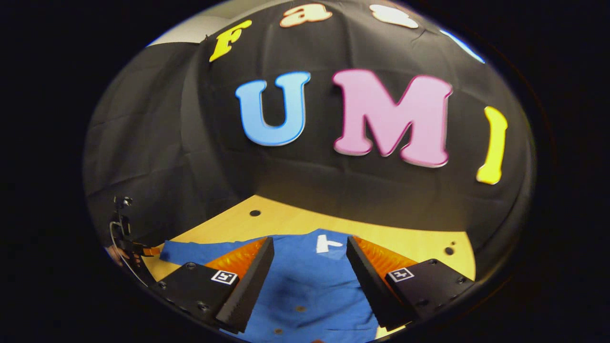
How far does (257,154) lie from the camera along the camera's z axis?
65.4cm

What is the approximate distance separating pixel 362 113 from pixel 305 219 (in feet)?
1.664

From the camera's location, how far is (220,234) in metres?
0.495

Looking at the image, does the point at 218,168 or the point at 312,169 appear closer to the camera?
the point at 312,169

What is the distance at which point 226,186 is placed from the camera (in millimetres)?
901

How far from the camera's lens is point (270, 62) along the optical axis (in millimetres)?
427

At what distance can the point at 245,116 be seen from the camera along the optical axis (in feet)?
1.900

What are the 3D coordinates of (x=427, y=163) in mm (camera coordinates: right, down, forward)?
(384, -43, 370)

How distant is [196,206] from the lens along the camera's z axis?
0.776m

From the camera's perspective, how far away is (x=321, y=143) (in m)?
0.506

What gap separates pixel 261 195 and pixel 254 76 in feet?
2.175

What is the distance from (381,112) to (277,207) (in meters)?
0.628

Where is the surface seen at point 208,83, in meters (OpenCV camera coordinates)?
(-0.551, -0.591, 0.574)

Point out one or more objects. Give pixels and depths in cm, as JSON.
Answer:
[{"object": "yellow wooden table", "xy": [405, 238], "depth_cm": 45.5}, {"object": "blue shirt", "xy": [305, 286], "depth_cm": 28.6}]

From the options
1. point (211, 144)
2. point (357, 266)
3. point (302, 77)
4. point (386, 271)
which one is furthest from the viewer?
point (211, 144)

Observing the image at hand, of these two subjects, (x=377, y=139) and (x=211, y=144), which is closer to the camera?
(x=377, y=139)

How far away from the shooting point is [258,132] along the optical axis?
59.0 cm

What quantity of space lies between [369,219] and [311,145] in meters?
0.406
